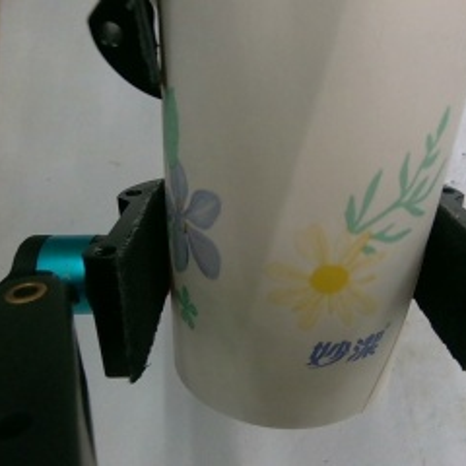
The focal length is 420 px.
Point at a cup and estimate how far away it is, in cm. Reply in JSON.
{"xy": [317, 86], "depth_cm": 5.3}
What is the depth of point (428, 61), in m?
0.055
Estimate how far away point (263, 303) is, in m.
0.067
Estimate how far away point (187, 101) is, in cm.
6.0
